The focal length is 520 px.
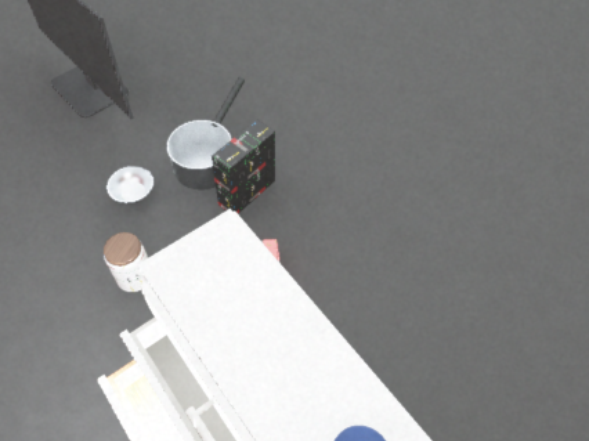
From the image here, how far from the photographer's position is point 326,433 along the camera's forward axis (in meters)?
0.616

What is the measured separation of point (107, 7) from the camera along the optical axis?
5.967 ft

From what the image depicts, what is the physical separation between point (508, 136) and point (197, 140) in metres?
0.911

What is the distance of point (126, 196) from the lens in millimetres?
1368

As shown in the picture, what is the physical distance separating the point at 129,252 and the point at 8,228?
1.351ft

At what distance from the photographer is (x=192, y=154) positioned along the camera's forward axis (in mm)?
1455

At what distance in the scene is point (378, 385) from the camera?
648mm

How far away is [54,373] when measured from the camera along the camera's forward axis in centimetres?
111.8

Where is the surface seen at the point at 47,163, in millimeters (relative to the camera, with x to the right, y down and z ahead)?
(-690, -158, 1424)

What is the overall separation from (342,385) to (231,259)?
223 mm

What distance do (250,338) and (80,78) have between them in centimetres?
126.7

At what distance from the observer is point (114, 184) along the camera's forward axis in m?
1.364

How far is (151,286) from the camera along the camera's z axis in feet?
2.423

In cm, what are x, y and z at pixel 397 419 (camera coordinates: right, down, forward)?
(12.0, 23.2, 62.8)

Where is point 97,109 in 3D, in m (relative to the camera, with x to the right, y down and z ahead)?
(-0.593, -0.332, 1.528)

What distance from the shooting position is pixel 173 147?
55.18 inches
